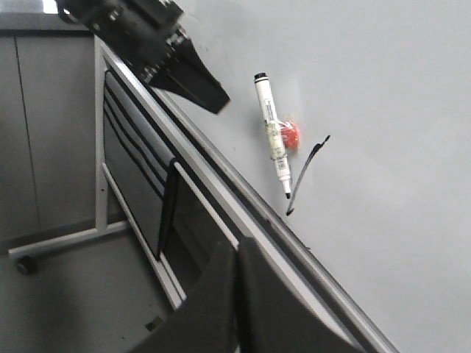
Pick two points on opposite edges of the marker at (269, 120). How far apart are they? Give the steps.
Real size ≈ 13.1 cm
Edge pixels: (259, 74), (288, 198)
Size in pixels = √((288 - 259)² + (198 - 74)²) = 127 px
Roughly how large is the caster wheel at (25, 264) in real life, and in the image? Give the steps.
Real size ≈ 5.7 cm
Edge pixels: (22, 257), (30, 273)
Size in pixels = √((30 - 22)² + (273 - 257)²) = 18 px
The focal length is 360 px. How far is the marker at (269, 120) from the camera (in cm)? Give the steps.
Distance = focal length · real size / size in pixels = 360 · 13.1 / 127 = 37.1 cm
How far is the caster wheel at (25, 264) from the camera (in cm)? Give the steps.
Distance = focal length · real size / size in pixels = 360 · 5.7 / 18 = 114.0 cm
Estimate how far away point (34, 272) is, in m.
1.173
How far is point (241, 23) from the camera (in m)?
0.412
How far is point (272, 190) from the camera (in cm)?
42.4
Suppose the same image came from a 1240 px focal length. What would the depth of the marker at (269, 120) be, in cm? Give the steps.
Distance = focal length · real size / size in pixels = 1240 · 13.1 / 127 = 127.9 cm
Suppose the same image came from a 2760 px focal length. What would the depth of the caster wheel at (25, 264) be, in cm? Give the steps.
Distance = focal length · real size / size in pixels = 2760 · 5.7 / 18 = 874.0 cm
